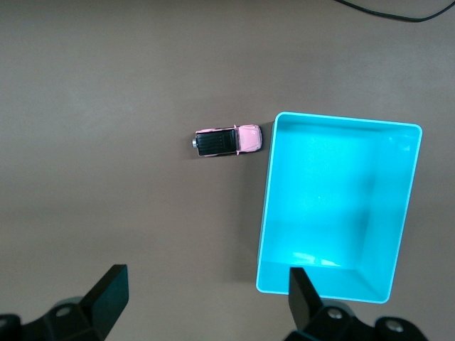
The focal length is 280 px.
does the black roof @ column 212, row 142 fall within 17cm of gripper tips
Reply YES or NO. NO
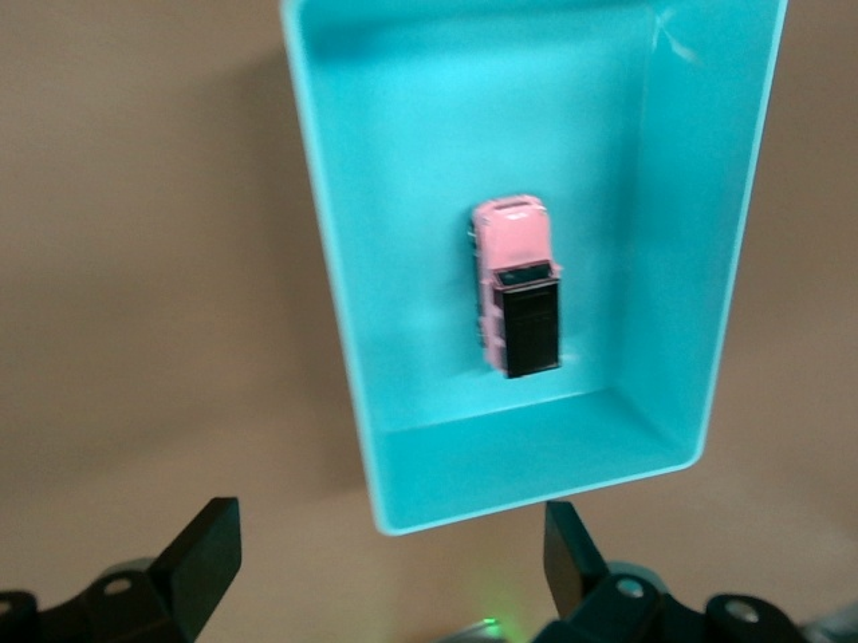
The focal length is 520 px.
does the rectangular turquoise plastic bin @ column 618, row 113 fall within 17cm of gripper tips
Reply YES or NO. NO
